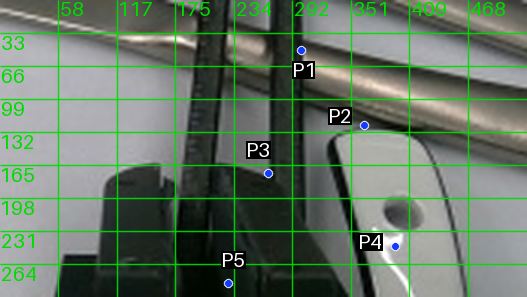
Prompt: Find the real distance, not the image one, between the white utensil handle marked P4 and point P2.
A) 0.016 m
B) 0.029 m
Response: B) 0.029 m

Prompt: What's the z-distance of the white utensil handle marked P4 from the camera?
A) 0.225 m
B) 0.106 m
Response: B) 0.106 m

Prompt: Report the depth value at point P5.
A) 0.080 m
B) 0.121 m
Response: A) 0.080 m

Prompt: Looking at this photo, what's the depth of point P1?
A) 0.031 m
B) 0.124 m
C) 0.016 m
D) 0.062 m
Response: B) 0.124 m

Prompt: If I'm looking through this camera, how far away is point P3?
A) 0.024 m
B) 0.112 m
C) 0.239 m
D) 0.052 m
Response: B) 0.112 m

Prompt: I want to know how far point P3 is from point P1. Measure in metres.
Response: 0.026 m

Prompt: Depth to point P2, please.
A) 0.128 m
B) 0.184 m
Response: A) 0.128 m

